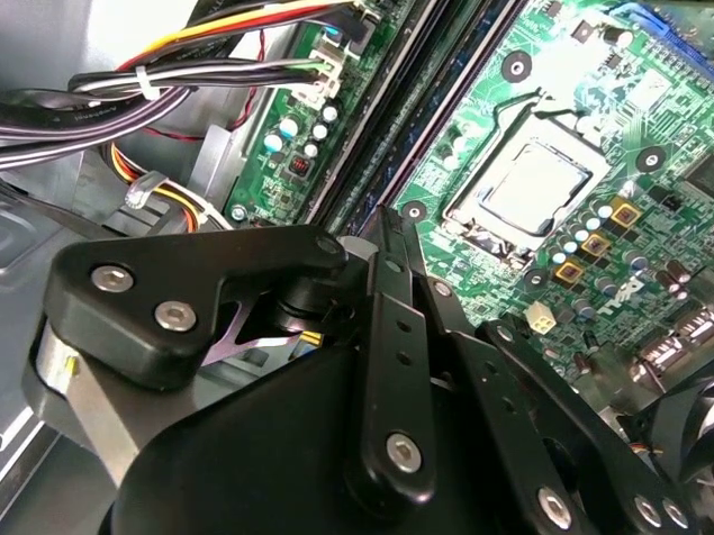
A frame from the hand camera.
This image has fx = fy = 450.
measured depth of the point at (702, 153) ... 7.5 inches.
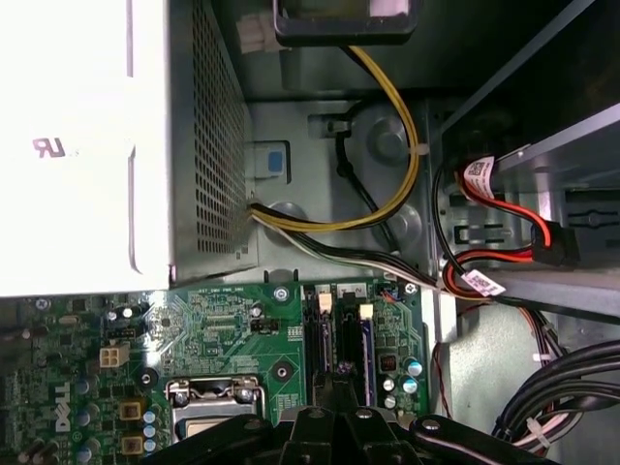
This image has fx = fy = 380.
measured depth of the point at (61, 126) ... 3.0 inches.
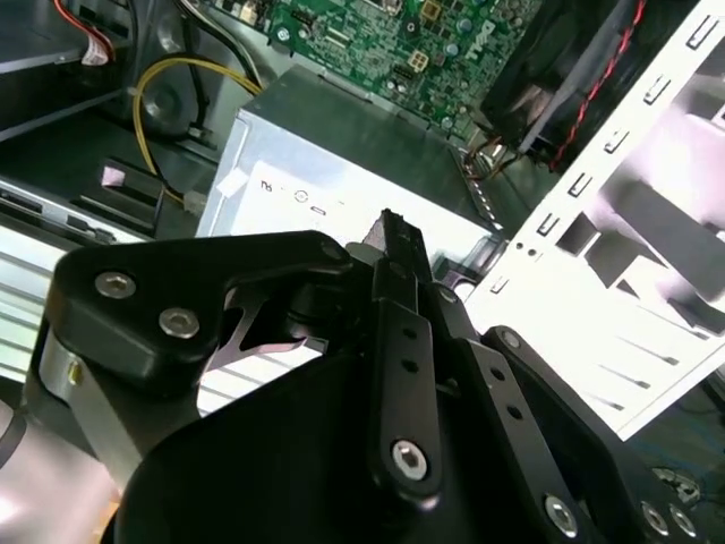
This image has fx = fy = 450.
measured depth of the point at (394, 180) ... 8.5 inches.
